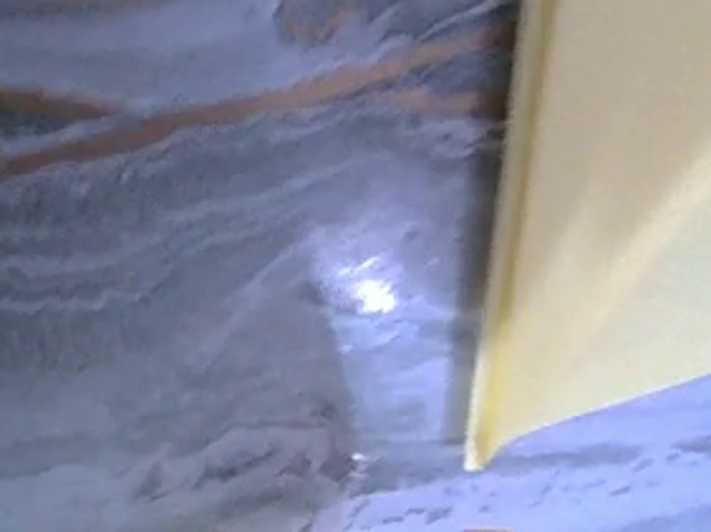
Q1. Roughly how far is the spot at (187, 515) from the spot at (160, 56) in the actual scene?
[a] 0.012 metres
[b] 0.043 metres
[c] 0.023 metres
A1. b

Q2. What depth would a depth sensor at the camera report for the spot at (104, 112)?
[a] 0.071 metres
[b] 0.110 metres
A2. a

Q3. Depth of the spot at (187, 515) from the viewer?
[a] 0.092 metres
[b] 0.031 metres
[c] 0.054 metres
A3. a

Q4. If you stretched a string from the spot at (8, 407) straight to the spot at (180, 334), how long would it be? I need it in m.
A4. 0.014 metres.

Q5. What's the distance to the spot at (606, 21) from the camera position?
[a] 0.089 metres
[b] 0.055 metres
[c] 0.144 metres
[d] 0.234 metres
A5. a

